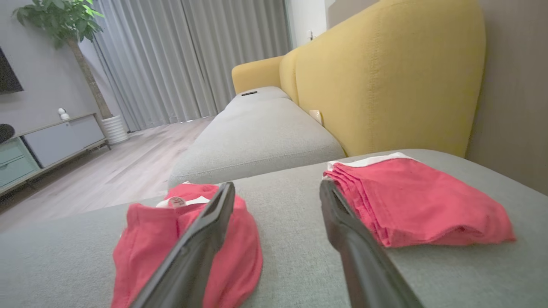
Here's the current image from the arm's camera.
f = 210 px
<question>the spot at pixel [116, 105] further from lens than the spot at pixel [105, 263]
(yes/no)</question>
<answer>Yes</answer>
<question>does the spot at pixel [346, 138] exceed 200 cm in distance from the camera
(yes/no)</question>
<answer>No</answer>
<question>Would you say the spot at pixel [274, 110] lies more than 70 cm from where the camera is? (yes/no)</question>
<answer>Yes</answer>
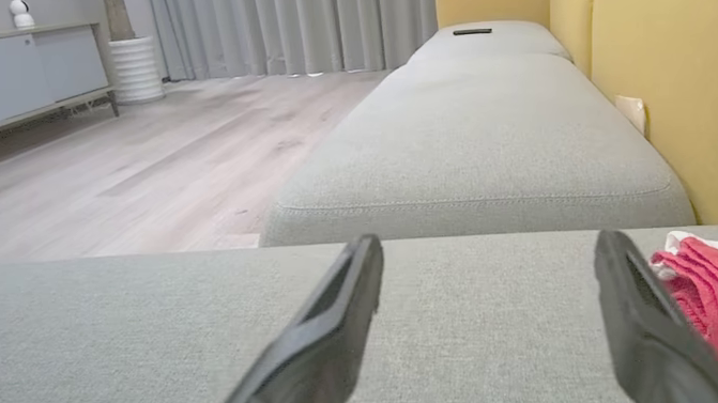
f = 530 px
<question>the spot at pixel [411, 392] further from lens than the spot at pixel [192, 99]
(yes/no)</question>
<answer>No</answer>
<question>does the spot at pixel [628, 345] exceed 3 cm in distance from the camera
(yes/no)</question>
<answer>Yes</answer>
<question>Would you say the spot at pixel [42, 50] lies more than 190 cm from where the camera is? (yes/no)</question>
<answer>Yes</answer>
